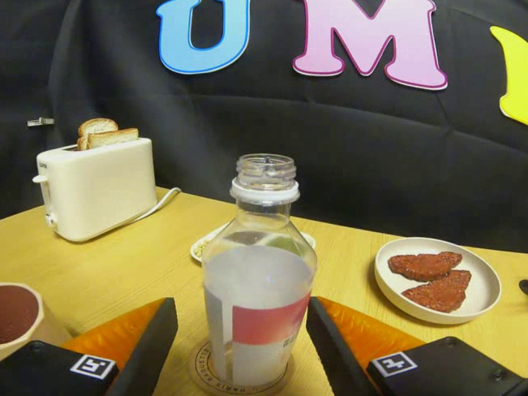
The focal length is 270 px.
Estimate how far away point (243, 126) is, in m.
0.591
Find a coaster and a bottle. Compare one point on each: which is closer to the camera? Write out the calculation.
Coaster: at (239, 389), depth: about 14.0 cm
Bottle: at (258, 281), depth: about 10.4 cm
Depths: 10.4 < 14.0
Closer: bottle
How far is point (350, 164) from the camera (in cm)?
52.7
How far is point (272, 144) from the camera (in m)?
0.579
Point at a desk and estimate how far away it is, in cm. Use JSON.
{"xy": [109, 265], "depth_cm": 32.3}
